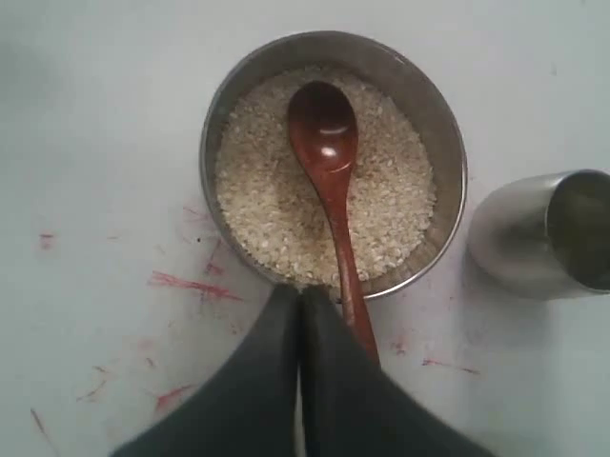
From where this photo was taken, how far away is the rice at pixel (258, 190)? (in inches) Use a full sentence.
In this image, the depth of the rice at pixel (258, 190) is roughly 9.3 in.
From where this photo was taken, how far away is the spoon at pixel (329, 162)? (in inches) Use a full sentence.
In this image, the depth of the spoon at pixel (329, 162) is roughly 9.1 in.
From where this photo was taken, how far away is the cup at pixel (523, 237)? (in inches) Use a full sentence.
In this image, the depth of the cup at pixel (523, 237) is roughly 10.5 in.
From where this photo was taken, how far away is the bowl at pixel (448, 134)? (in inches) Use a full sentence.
In this image, the depth of the bowl at pixel (448, 134) is roughly 9.7 in.
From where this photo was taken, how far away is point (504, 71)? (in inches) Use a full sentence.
In this image, the depth of point (504, 71) is roughly 13.9 in.
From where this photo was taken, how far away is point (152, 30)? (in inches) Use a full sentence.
In this image, the depth of point (152, 30) is roughly 11.4 in.
